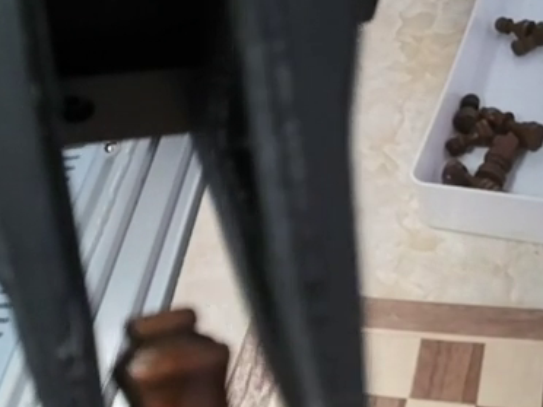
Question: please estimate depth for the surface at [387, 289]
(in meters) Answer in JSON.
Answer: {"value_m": 0.39}

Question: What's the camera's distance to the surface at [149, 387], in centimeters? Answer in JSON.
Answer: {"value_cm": 8}

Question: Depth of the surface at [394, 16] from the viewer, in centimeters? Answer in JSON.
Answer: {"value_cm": 55}

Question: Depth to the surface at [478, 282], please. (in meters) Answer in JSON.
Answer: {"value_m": 0.38}

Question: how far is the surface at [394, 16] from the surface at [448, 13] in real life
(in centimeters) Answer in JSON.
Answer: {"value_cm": 4}

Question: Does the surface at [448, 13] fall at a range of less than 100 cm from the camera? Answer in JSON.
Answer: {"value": true}

